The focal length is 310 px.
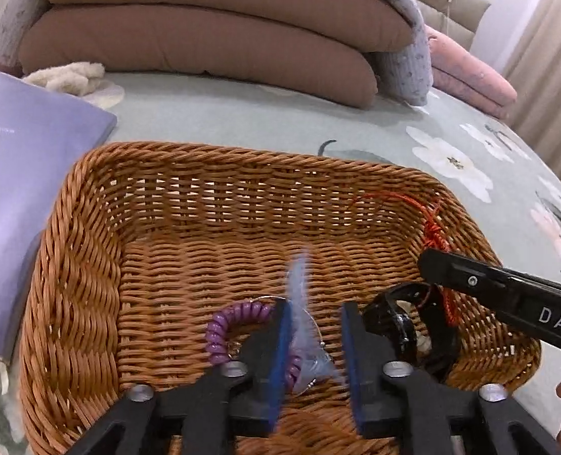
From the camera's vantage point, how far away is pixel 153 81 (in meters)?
0.383

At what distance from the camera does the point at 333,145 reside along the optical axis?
1.267 feet

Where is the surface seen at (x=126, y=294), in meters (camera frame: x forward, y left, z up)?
(0.165, 0.091, -0.039)

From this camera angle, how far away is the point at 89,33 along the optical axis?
31.6 cm

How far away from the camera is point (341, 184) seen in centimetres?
23.0

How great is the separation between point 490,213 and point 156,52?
0.550m

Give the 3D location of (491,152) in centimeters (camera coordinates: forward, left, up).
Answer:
(67.8, -55.7, 20.5)

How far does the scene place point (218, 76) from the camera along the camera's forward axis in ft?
1.454

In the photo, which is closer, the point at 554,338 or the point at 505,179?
the point at 554,338

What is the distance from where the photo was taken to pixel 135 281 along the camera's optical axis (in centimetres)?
17.3

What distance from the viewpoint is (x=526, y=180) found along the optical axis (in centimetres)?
63.2

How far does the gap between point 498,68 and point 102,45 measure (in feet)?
8.111

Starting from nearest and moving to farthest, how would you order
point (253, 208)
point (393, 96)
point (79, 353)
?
point (79, 353), point (253, 208), point (393, 96)

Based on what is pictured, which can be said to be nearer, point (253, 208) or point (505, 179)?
point (253, 208)

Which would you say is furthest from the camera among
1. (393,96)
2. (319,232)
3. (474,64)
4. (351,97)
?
(474,64)

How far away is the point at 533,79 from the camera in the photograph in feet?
4.515

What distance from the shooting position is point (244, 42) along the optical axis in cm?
39.8

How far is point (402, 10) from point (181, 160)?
0.499 meters

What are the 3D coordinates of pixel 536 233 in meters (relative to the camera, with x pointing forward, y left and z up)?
(0.418, -0.451, -0.011)

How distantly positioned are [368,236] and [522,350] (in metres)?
0.155

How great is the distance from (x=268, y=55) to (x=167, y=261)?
368 mm

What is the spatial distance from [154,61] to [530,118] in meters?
2.136
